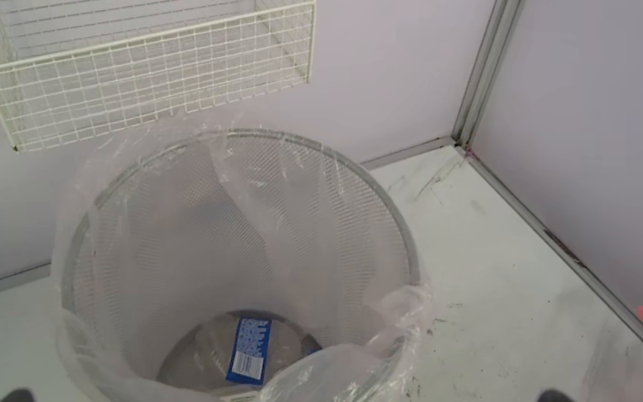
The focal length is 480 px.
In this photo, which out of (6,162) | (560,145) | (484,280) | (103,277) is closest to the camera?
(103,277)

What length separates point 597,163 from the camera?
747 millimetres

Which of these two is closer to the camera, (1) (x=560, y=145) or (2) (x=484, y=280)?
(2) (x=484, y=280)

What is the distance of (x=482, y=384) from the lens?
63.2 centimetres

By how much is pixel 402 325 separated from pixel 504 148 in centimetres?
64.7

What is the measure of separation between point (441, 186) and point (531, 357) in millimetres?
286

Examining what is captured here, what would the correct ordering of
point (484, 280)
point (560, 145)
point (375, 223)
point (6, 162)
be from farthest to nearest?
point (560, 145)
point (484, 280)
point (6, 162)
point (375, 223)

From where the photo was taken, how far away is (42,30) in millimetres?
459

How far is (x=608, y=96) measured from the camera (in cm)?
69.8

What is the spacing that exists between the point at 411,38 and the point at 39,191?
1.846 ft

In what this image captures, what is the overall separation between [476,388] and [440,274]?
0.152 m

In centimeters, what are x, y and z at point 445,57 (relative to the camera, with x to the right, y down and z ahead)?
(20.4, -22.7, 80.3)

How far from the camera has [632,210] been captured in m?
0.725

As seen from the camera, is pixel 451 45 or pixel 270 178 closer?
pixel 270 178

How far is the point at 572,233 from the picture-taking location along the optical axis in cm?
82.7

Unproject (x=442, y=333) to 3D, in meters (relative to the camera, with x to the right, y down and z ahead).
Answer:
(0.155, 0.158, 0.669)

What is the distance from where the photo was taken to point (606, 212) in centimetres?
76.2

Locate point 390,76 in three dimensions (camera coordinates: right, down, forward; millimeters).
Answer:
(108, -189, 773)

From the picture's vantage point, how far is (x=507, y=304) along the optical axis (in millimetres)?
709

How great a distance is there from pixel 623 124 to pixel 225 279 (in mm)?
573

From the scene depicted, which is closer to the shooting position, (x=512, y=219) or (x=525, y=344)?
(x=525, y=344)

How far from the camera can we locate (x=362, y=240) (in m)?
0.446

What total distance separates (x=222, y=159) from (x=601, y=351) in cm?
55.1
